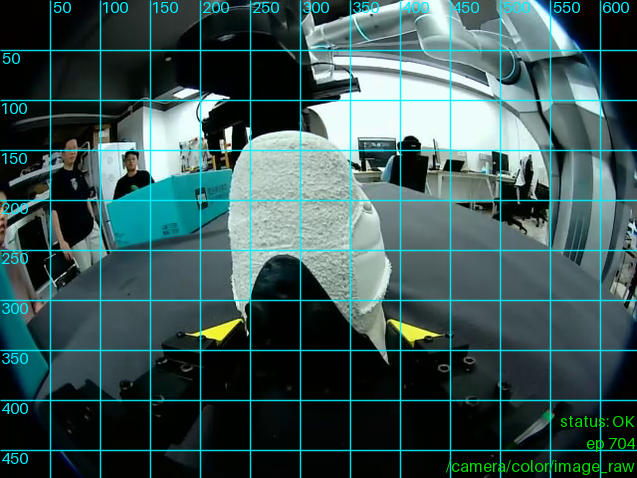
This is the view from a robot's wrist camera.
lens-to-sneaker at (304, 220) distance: 0.08 m
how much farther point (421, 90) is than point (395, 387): 2.46 m
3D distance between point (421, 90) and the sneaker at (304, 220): 4.01 m
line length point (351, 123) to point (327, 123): 0.37 m
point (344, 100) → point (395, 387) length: 3.49 m
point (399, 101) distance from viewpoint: 2.65 m
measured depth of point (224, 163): 2.50 m
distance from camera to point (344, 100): 2.68 m
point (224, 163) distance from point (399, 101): 2.87 m
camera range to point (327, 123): 2.83 m
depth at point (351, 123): 2.82 m
